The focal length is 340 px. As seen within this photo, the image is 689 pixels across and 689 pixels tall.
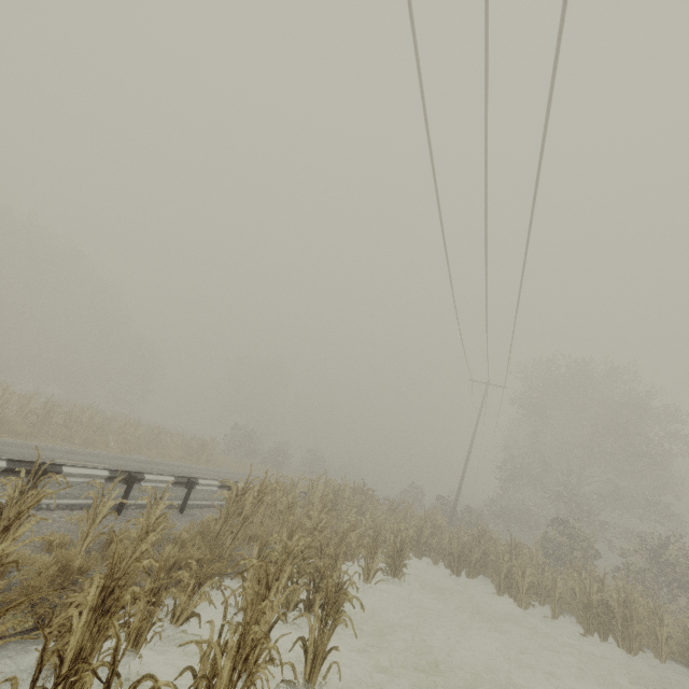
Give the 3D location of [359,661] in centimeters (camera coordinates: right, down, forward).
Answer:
(27, 594, 645)

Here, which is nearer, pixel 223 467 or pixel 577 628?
pixel 577 628

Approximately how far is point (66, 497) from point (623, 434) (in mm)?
32959

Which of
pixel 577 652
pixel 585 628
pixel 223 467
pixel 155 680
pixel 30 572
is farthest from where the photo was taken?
pixel 223 467

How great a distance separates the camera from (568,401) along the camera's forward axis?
30.9 meters

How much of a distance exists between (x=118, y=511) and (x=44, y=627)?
4.38m

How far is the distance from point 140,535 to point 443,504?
89.3ft

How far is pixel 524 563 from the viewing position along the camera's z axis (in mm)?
11500

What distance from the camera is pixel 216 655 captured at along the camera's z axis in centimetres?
346

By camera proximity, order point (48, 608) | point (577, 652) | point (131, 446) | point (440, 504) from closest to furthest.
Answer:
point (48, 608)
point (577, 652)
point (131, 446)
point (440, 504)

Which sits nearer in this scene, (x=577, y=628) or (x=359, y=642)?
(x=359, y=642)

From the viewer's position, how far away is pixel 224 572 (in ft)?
21.7

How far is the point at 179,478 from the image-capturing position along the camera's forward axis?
9.85 meters

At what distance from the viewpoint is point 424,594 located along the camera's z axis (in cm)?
1138

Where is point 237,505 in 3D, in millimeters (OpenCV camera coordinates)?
(-2345, 3524, 7543)

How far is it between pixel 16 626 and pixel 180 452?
18.9m

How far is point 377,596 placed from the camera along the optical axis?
401 inches

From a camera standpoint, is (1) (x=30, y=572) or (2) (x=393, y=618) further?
(2) (x=393, y=618)
